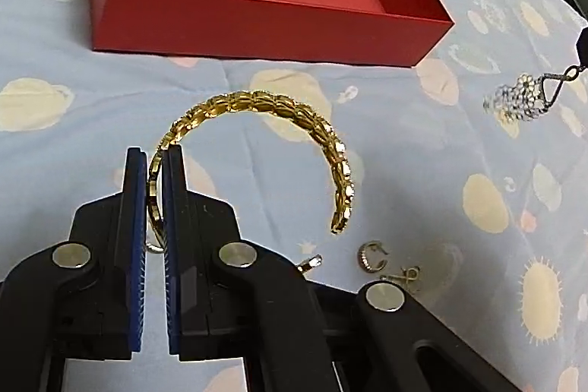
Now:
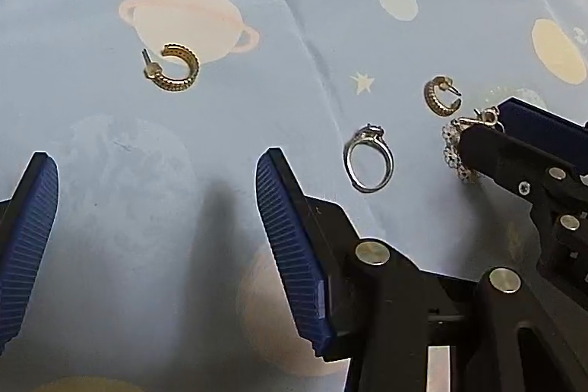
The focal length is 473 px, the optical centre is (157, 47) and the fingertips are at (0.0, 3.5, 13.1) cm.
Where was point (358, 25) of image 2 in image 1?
[310, 194]
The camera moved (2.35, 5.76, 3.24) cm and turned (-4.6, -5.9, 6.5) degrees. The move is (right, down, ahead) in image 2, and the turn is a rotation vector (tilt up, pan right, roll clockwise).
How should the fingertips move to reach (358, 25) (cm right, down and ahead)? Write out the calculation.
Same point in image 1: (310, 194)
Lens distortion: too large to triangulate
Depth by eye: about 19.1 cm
Right of the camera: about 8.7 cm
Down from the camera: about -0.9 cm
From the fingertips = (right, down, depth) - fingertips = (8.7, -0.9, 19.1) - (0.0, 3.5, 13.1) = (8.7, -4.4, 6.0) cm
Between the fingers? no
